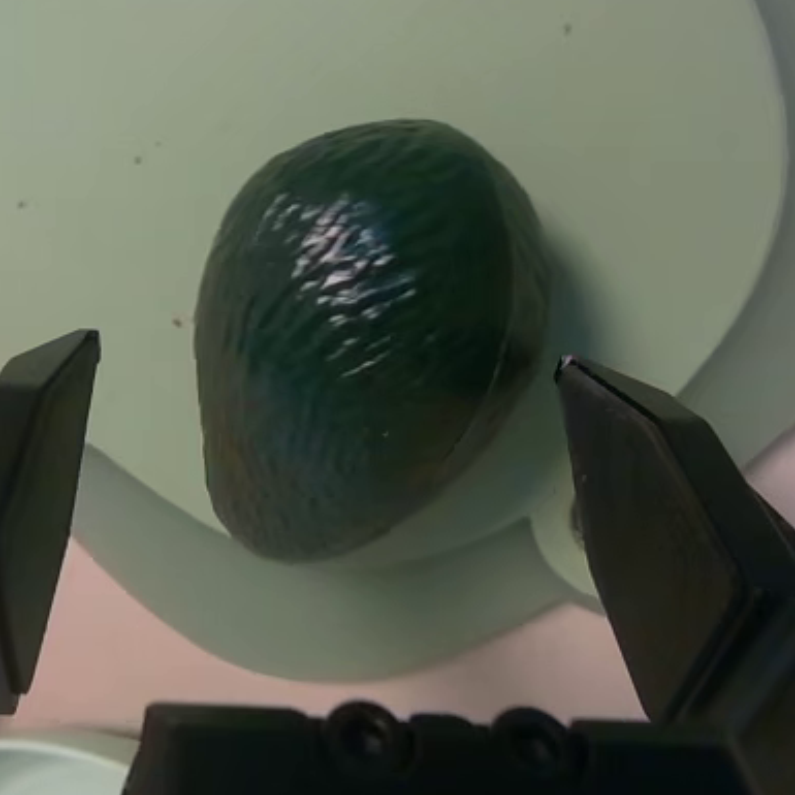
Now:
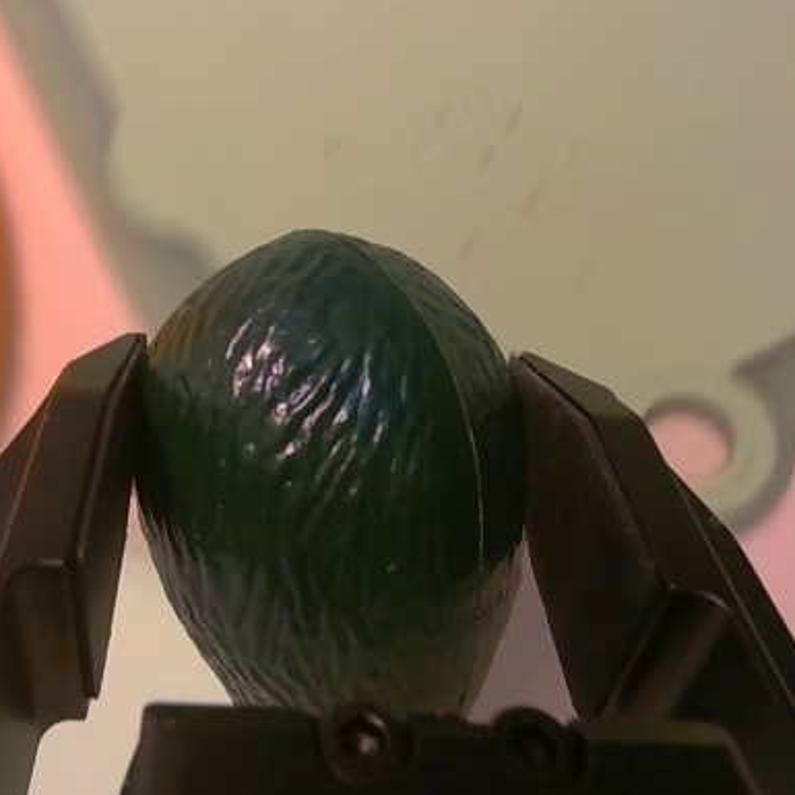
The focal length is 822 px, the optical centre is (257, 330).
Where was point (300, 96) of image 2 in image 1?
[138, 280]
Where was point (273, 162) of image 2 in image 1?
[137, 349]
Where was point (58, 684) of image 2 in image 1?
on the gripper
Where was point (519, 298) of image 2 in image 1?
hidden
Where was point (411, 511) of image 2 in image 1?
moved
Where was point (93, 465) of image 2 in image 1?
on the gripper
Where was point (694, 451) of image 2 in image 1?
hidden
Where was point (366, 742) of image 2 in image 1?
on the gripper
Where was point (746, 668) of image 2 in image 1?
on the gripper
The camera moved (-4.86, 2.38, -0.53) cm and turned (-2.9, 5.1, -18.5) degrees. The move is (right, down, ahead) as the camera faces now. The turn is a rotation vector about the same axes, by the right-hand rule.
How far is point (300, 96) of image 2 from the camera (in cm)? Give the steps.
Same point in image 1: (138, 280)
Lens distortion: small
Corrected for the turn = (138, 280) rotated by (2.9, -5.1, 18.5) degrees = (92, 190)
Shift in x = 92 − 300 = -208 px
Pixels from centre = 92 − 257 = -165 px
Depth = (focal length × move right − pixels from centre × move ahead) / shift = (822 × (-4.86) − (-165) × (-0.53)) / (-208) = (-3994.92 − 87.45) / (-208) = -4082.37 / (-208) = 19.6 cm
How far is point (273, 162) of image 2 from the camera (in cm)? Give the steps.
Same point in image 1: (137, 349)
Lens distortion: small
Corrected for the turn = (137, 349) rotated by (2.9, -5.1, 18.5) degrees = (69, 256)
Shift in x = 69 − 273 = -204 px
Pixels from centre = 69 − 257 = -188 px
Depth = (focal length × move right − pixels from centre × move ahead) / shift = (822 × (-4.86) − (-188) × (-0.53)) / (-204) = (-3994.92 − 99.64) / (-204) = -4094.56 / (-204) = 20.1 cm
